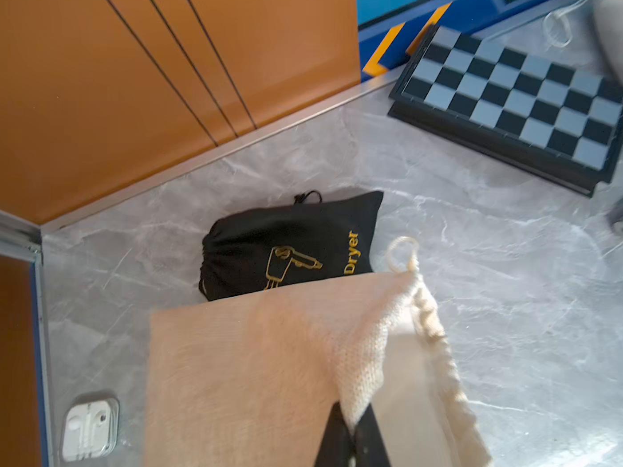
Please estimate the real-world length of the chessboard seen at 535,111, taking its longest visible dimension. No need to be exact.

~314 mm.

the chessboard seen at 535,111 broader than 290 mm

No.

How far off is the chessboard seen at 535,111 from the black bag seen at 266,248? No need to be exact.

~411 mm.

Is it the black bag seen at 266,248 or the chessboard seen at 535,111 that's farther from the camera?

The chessboard.

